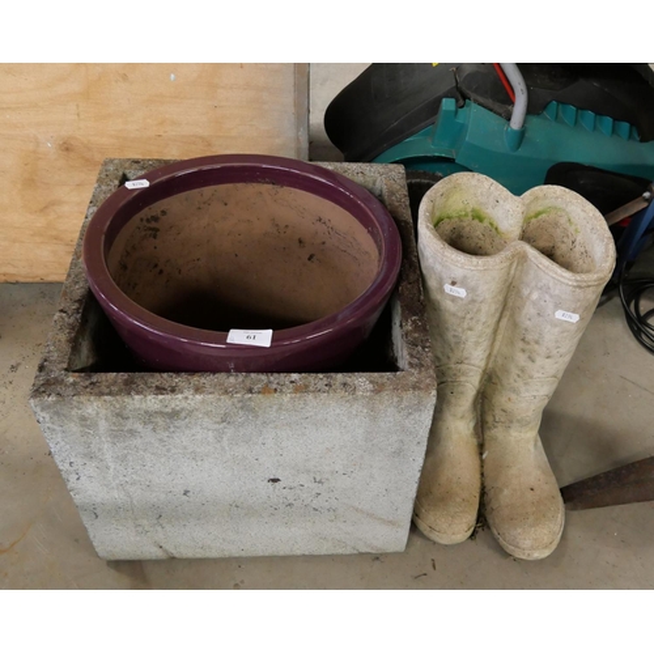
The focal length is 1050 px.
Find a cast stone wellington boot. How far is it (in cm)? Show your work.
Location: (539, 361)
Edge pixels: (508, 550), (565, 191)
Size in pixels = sqrt((565 - 508)^2 + (550 - 191)^2) = 363 px
Physical size ≈ 36.9 cm
Distance = focal length * physical size / size in pixels = 1050 * 36.9 / 363 = 106.7 cm
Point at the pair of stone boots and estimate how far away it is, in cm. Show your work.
Location: (502, 351)
Edge pixels: (502, 547), (516, 196)
Size in pixels = sqrt((516 - 502)^2 + (547 - 196)^2) = 351 px
Physical size ≈ 35.6 cm
Distance = focal length * physical size / size in pixels = 1050 * 35.6 / 351 = 106.5 cm
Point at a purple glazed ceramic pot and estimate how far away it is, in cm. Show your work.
Location: (242, 264)
Edge pixels: (85, 264), (399, 264)
Size in pixels = 399 - 85 = 314 px
Physical size ≈ 32.2 cm
Distance = focal length * physical size / size in pixels = 1050 * 32.2 / 314 = 107.7 cm
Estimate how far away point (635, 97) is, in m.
1.279
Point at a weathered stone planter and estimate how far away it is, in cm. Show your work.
Location: (238, 430)
Edge pixels: (46, 438), (430, 419)
Size in pixels = sqrt((430 - 46)^2 + (438 - 419)^2) = 384 px
Physical size ≈ 35.8 cm
Distance = focal length * physical size / size in pixels = 1050 * 35.8 / 384 = 97.9 cm
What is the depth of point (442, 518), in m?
1.115
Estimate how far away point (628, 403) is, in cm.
128.9
